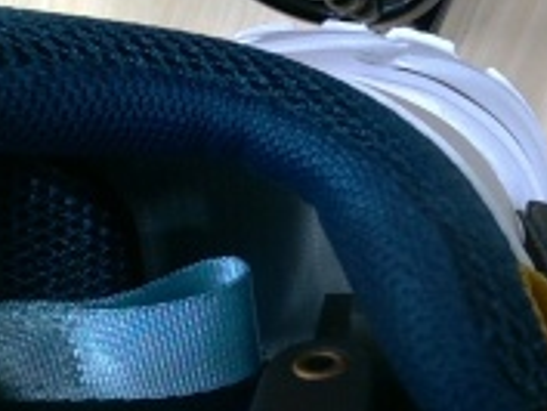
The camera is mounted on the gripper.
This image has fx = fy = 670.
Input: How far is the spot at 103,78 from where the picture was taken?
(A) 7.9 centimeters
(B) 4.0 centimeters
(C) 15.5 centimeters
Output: (A)
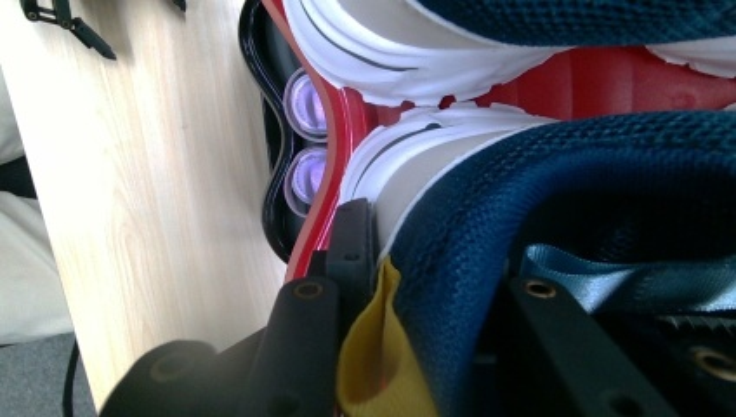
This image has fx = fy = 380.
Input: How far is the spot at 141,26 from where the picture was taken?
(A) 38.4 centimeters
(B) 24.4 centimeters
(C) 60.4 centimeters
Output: (A)
